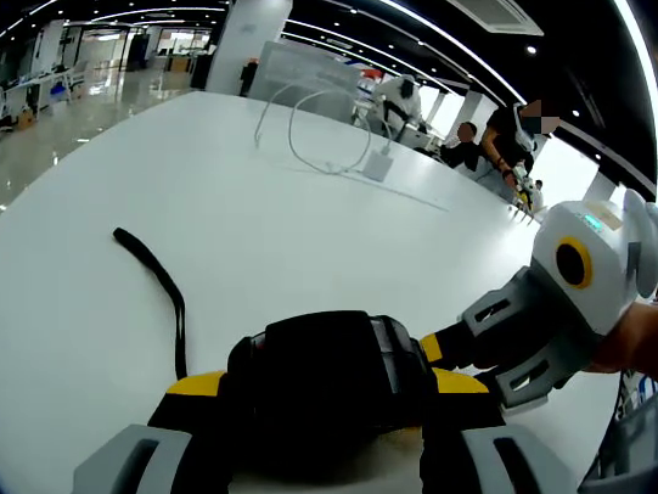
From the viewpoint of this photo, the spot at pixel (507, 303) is 0.138 m away.
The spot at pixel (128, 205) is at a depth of 0.205 m.
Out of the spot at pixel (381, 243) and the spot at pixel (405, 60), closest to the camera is the spot at pixel (381, 243).
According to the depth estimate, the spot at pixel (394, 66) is 5.128 m from the camera.
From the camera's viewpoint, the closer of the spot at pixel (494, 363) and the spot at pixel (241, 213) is the spot at pixel (494, 363).
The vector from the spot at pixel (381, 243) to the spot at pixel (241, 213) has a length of 0.169 m.
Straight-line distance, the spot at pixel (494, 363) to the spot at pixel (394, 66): 6.945 m.
